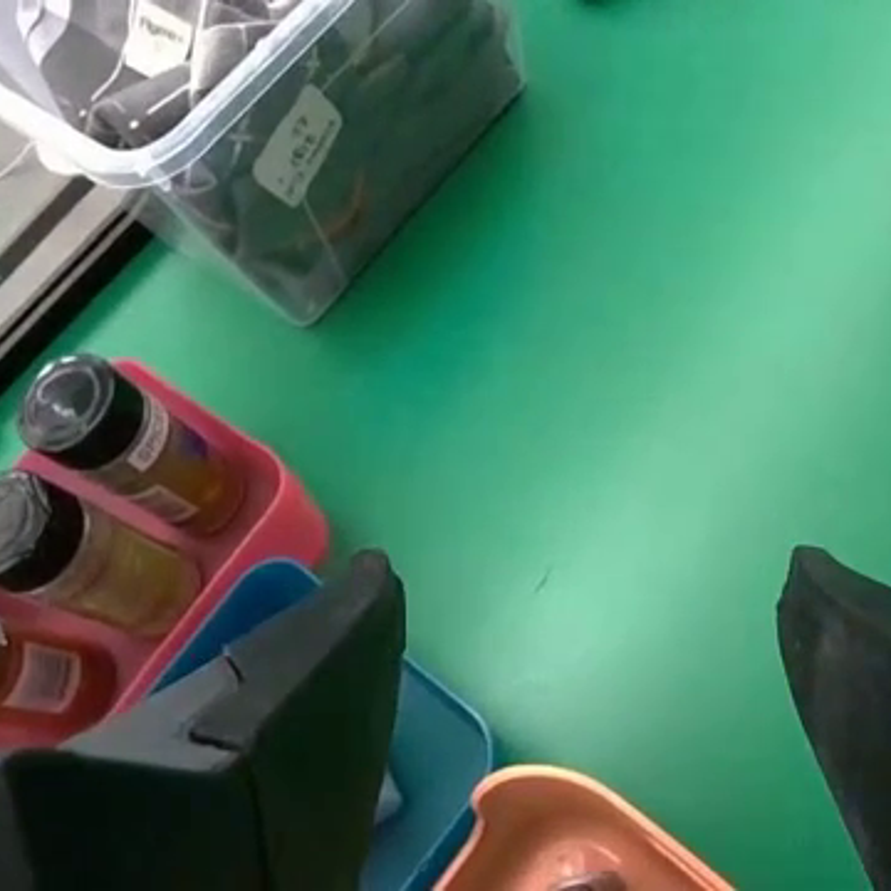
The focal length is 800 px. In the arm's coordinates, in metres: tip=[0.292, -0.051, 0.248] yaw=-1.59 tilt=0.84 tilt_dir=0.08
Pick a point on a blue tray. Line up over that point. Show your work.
Blue tray: at (444, 753)
Going straight down, the gripper lands at: (615, 781)
Error right in the picture ≈ -0.071 m
Error up in the picture ≈ 0.013 m
Picture right, in the arm's axes = (cos(yaw), sin(yaw)) = (cos(-1.59), sin(-1.59)) = (-0.019, -1.000)
Picture up, in the arm's axes = (-sin(yaw), cos(yaw)) = (1.000, -0.019)
Move = error right × picture right + error up × picture up = -0.071 × (-0.019, -1.000) + 0.013 × (1.000, -0.019) = (0.014, 0.071) m
New position = tip + move = (0.292, -0.051) + (0.014, 0.071) = (0.306, 0.020) m
Distance to move = √(0.014² + 0.071²) = 0.072 m
Lined up already (within 0.02 m)? 0.072 ≥ 0.02, so no
